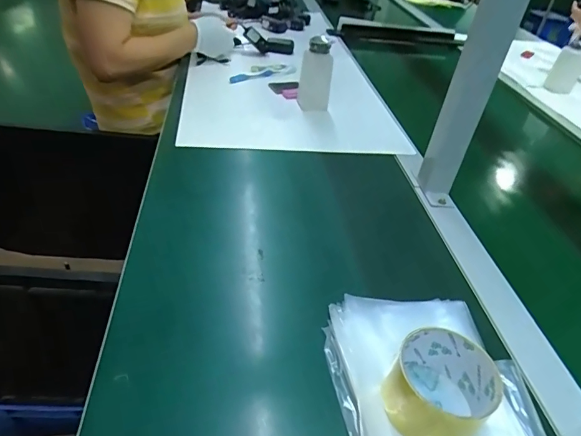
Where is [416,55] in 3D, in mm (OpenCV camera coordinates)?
(433, -560, 1449)

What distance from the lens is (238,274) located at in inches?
33.04

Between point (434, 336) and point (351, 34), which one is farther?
point (351, 34)

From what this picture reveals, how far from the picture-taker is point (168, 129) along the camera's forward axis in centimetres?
70.1

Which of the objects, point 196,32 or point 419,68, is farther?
point 419,68

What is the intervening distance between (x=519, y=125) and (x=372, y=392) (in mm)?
1180

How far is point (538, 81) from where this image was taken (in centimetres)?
125.2

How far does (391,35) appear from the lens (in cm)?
135.2

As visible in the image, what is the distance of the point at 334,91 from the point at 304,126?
28.2cm

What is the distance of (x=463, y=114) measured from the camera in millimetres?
586

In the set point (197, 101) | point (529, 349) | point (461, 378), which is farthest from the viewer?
point (197, 101)

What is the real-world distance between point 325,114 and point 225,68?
0.876 ft

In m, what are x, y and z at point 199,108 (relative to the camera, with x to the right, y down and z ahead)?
(-0.176, -0.212, 0.812)

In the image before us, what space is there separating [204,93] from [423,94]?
3.242ft

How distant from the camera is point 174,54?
91.4 centimetres

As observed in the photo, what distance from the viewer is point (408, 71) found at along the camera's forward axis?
1485mm

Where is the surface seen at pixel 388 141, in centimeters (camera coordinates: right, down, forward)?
(32.8, -25.9, 141.7)

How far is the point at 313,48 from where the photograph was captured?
2.562ft

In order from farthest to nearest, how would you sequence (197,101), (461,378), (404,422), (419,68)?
(419,68), (197,101), (461,378), (404,422)

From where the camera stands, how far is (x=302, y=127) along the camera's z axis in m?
0.867

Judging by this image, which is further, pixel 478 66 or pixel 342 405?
pixel 478 66

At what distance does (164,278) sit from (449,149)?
1.791ft

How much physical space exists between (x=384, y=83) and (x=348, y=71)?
1.461 feet
